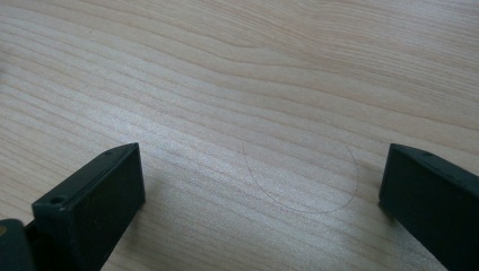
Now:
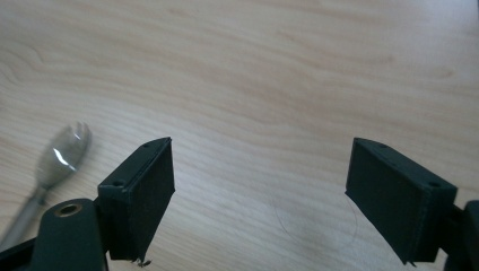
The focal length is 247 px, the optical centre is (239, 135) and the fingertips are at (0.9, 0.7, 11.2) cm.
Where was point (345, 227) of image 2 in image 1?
[340, 182]
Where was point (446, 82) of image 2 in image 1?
out of view
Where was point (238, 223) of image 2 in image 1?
[192, 175]
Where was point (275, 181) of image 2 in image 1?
[247, 121]
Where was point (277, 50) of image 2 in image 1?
out of view
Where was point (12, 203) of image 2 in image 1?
out of view
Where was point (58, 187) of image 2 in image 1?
out of view
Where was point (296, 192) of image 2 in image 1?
[275, 136]
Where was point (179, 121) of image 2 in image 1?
[120, 42]
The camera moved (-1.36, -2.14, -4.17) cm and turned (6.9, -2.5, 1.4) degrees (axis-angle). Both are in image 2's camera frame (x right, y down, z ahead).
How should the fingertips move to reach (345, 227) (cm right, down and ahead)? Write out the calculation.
In image 1: (340, 182)
Lens distortion: small
Corrected for the turn = (340, 182) rotated by (-6.9, 2.5, -1.4) degrees = (358, 212)
Disparity in y = 212 - 227 = -15 px
Pixels from centre = 212 - 135 = 77 px
Depth = (focal length × move down - pixels from centre × move ahead) / disparity = (247 × (-2.14) - 77 × (-4.17)) / (-15) = (-528.58 - (-321.09)) / (-15) = -207.49 / (-15) = 13.8 cm
Right of the camera = (x - centre x) × depth / focal length = (345 - 239) × 13.8 / 247 = 5.9 cm
Down from the camera = (y - centre y) × depth / focal length = (227 - 135) × 13.8 / 247 = 5.1 cm
Offset = (right, down, depth) - fingertips = (5.9, 5.1, 13.8) - (0.9, 0.7, 11.2) = (5.0, 4.4, 2.6) cm
If I closed now, would that point be between the fingertips? no
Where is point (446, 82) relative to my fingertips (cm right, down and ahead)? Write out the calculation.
In image 1: out of view, so can't triangulate
Depth by eye ≈ 17.6 cm
Right of the camera ≈ 15.0 cm
Down from the camera ≈ -3.8 cm
Offset = (right, down, depth) - fingertips = (15.0, -3.8, 17.6) - (0.9, 0.7, 11.2) = (14.1, -4.5, 6.4) cm
If I closed now, would that point be between the fingertips? no
